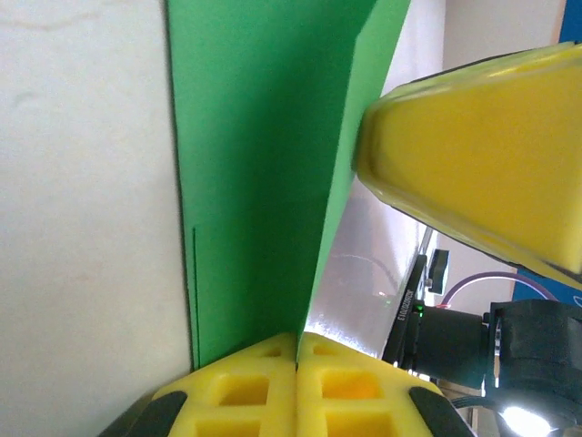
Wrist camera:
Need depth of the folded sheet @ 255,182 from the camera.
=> The camera is 73 mm from the folded sheet @ 255,182.
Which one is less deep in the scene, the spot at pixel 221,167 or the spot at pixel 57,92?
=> The spot at pixel 57,92 is closer to the camera.
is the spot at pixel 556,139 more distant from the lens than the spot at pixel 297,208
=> no
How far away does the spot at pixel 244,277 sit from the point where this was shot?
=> Somewhere near 80 mm.
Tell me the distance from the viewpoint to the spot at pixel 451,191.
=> Roughly 61 mm.
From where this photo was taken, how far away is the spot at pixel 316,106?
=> Depth: 67 mm.
